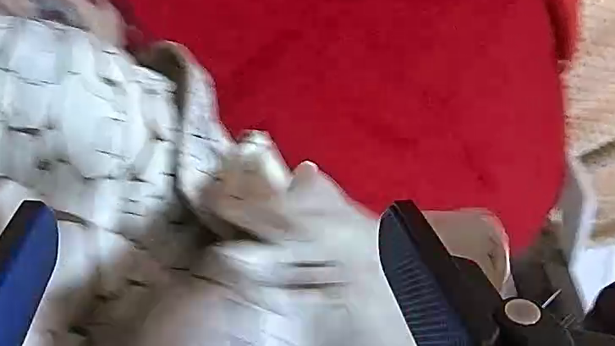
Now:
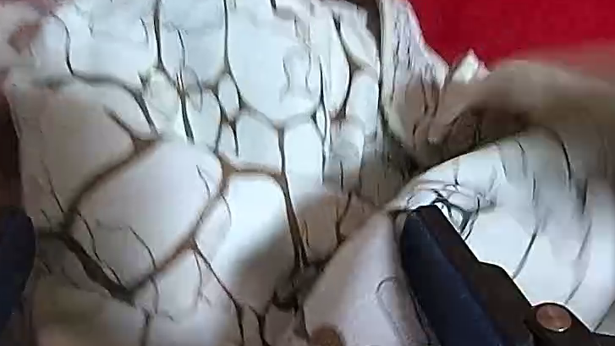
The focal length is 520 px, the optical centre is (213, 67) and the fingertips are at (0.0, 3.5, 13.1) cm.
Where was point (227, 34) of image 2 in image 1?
[58, 90]
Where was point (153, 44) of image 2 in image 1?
out of view
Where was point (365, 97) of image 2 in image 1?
[161, 162]
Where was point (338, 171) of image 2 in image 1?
[128, 223]
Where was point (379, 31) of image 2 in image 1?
[181, 101]
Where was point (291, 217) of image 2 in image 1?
[94, 260]
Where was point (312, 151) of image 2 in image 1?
[110, 204]
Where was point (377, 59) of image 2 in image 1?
[177, 129]
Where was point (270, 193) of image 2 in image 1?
[76, 236]
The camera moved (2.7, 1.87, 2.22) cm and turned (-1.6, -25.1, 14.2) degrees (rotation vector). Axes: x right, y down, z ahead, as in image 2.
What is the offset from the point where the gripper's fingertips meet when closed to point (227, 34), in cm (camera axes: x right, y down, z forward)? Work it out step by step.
Match in image 1: (58, 90)
Lens distortion: small
Corrected for the turn = (58, 90) rotated by (1.6, 25.1, -14.2) degrees = (297, 83)
Shift in x = 297 - 227 = 70 px
Pixels from centre = 297 - 213 = 84 px
Depth = (focal length * move right - pixels from centre * move ahead) / shift = (520 * 2.7 - 84 * 2.22) / 70 = (1404 - 186.48) / 70 = 1217.52 / 70 = 17.4 cm
Right of the camera = (x - centre x) * depth / focal length = (227 - 213) * 17.4 / 520 = 0.5 cm
Down from the camera = (y - centre y) * depth / focal length = (34 - 67) * 17.4 / 520 = -1.1 cm
Offset = (right, down, depth) - fingertips = (0.5, -1.1, 17.4) - (0.0, 3.5, 13.1) = (0.5, -4.6, 4.3) cm
Between the fingers? no
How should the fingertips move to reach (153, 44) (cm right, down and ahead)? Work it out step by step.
Match in image 1: out of view, so can't triangulate
Depth: about 17.4 cm
Right of the camera = (x - centre x) * depth / focal length = (153 - 213) * 17.4 / 520 = -2.0 cm
Down from the camera = (y - centre y) * depth / focal length = (44 - 67) * 17.4 / 520 = -0.8 cm
Offset = (right, down, depth) - fingertips = (-2.0, -0.8, 17.4) - (0.0, 3.5, 13.1) = (-2.0, -4.3, 4.3) cm
Between the fingers? no
